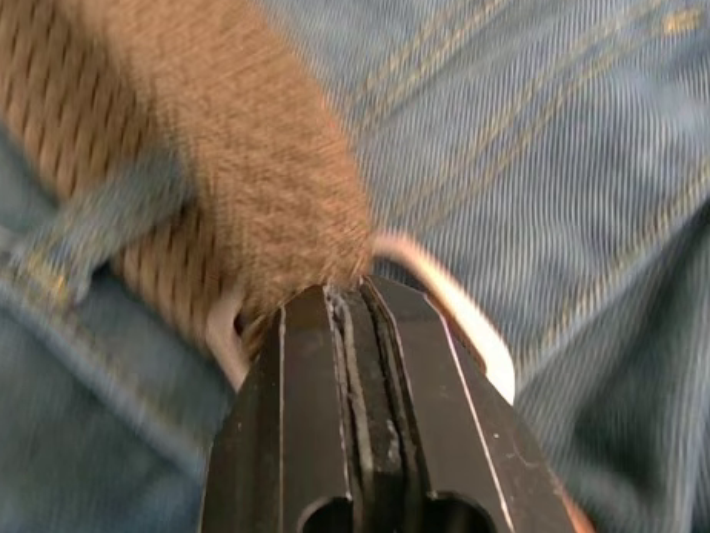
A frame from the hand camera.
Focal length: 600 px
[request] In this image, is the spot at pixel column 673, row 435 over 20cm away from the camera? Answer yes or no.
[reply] no
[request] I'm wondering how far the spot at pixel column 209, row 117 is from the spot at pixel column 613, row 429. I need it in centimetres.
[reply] Approximately 9.5cm.
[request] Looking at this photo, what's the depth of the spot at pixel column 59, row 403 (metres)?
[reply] It's 0.120m away.
